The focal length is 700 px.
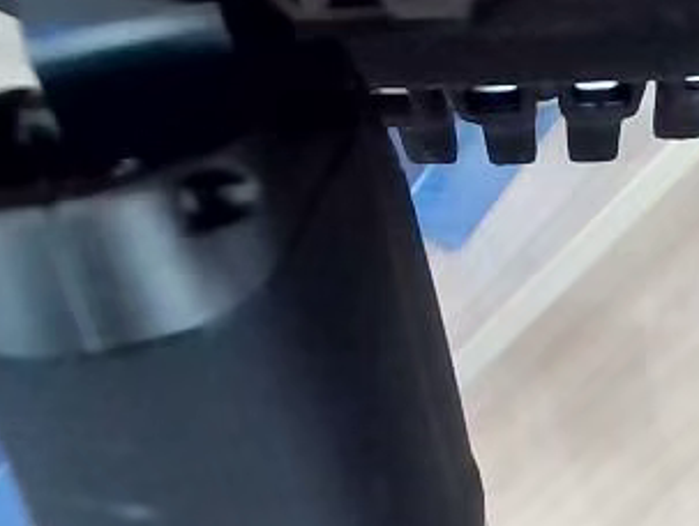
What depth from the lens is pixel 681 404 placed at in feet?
1.844

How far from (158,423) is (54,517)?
14 mm

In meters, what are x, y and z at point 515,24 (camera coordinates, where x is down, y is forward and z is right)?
(-0.021, 0.059, 0.014)

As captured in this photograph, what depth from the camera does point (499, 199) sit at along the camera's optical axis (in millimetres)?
252

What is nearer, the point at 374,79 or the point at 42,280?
the point at 42,280

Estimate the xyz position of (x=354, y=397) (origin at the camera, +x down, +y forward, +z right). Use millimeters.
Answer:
(11, 57, 1)

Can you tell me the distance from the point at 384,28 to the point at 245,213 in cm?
2.2

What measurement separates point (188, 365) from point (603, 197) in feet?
0.632

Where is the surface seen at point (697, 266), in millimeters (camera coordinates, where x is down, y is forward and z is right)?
(4, 589, 317)

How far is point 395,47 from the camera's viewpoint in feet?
0.212

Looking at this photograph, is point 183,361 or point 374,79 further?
point 374,79

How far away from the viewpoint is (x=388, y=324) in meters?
0.061

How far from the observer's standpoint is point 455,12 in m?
0.058

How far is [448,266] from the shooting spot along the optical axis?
25.9 cm

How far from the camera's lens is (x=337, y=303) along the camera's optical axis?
0.056 m

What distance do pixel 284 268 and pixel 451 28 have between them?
2.6cm

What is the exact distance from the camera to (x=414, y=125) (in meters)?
0.107

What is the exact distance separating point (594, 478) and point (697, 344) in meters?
0.154

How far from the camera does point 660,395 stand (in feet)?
1.897

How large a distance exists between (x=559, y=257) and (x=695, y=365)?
0.421 meters
